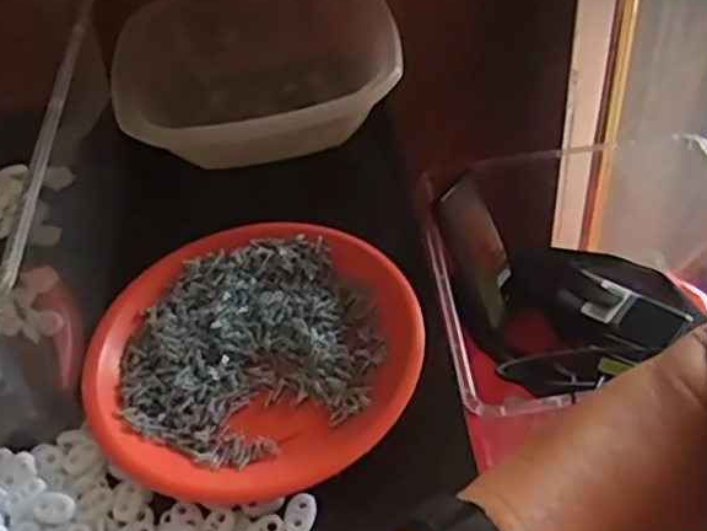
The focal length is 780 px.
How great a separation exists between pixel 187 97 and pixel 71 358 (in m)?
0.28

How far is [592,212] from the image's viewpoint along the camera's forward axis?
2.772 feet

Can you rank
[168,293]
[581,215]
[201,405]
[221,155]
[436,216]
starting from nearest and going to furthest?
1. [201,405]
2. [168,293]
3. [221,155]
4. [436,216]
5. [581,215]

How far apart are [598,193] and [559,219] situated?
0.05 meters

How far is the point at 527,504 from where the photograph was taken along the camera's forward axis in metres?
0.32

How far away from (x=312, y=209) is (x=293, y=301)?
0.17 meters

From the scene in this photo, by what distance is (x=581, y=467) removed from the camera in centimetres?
33.3

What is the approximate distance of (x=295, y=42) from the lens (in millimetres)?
657

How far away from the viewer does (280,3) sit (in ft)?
2.09

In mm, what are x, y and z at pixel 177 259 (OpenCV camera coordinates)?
(-115, -4, 515)

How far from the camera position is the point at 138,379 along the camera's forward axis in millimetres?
461

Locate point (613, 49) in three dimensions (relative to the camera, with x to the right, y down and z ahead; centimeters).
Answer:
(25.2, -20.9, 75.7)

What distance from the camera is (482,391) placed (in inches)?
30.61

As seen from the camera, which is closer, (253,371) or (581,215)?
(253,371)

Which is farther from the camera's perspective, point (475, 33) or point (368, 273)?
point (475, 33)

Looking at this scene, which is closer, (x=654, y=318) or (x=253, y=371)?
(x=253, y=371)

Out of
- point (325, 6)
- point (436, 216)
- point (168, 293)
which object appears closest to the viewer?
point (168, 293)

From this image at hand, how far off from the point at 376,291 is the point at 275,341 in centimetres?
6.9

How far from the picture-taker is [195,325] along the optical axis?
482 millimetres

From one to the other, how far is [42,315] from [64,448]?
0.11 meters

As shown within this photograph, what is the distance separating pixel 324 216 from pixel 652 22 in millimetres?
450

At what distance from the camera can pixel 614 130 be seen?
2.630 ft

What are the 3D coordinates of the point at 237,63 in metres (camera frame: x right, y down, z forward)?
(-0.097, -0.169, 0.661)
